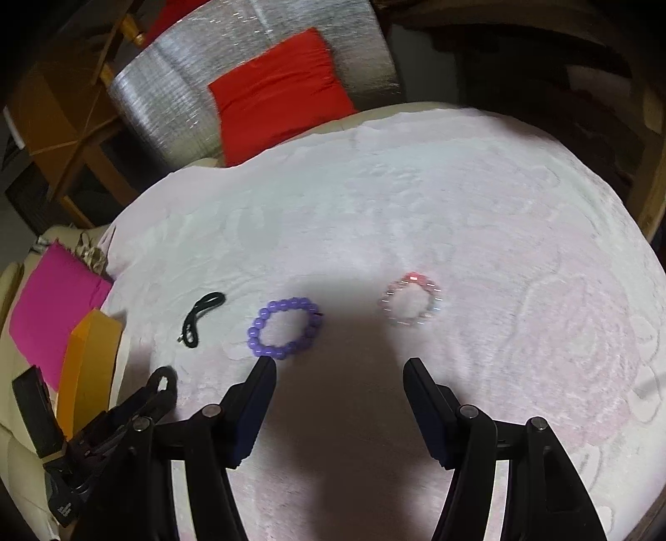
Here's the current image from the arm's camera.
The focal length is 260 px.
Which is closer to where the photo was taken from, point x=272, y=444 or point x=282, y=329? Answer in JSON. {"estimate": "point x=272, y=444"}
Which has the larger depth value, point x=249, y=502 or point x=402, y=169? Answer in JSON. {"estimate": "point x=402, y=169"}
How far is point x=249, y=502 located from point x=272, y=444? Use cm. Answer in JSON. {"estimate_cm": 5}
